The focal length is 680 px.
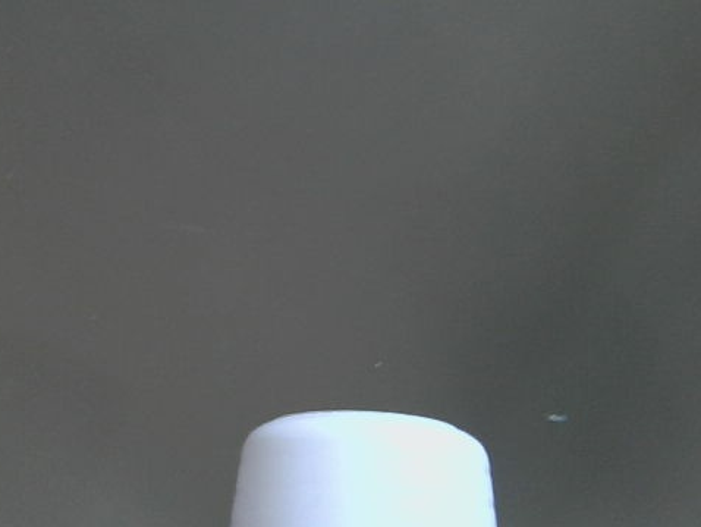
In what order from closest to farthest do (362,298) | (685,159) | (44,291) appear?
(44,291), (362,298), (685,159)

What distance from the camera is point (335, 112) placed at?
24.7cm

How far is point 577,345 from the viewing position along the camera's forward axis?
1.016 feet

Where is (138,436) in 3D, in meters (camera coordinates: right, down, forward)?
(-0.077, 0.063, 0.245)

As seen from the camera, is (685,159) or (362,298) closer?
(362,298)

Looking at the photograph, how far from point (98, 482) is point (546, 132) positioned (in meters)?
0.219

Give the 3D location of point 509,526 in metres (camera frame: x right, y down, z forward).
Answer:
(0.072, 0.120, 0.316)

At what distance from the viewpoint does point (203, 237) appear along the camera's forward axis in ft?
0.786

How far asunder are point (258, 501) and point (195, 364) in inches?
5.20

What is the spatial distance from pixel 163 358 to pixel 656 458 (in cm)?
24.4

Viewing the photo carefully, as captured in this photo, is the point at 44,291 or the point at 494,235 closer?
the point at 44,291

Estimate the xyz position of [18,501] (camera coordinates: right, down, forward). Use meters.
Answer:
(-0.117, 0.084, 0.234)

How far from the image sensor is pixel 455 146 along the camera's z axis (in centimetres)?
26.8

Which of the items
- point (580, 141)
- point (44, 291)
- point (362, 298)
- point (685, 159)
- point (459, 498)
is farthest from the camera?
point (685, 159)

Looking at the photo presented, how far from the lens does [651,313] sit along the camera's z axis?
0.321m

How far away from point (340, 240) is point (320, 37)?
0.241ft

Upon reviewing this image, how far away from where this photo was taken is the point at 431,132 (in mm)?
263

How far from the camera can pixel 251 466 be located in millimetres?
129

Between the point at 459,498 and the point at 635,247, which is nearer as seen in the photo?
the point at 459,498

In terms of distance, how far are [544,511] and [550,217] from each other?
13.8cm

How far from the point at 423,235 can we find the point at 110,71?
0.130 m

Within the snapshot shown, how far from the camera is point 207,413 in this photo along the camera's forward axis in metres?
0.253

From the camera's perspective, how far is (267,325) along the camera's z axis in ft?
0.837
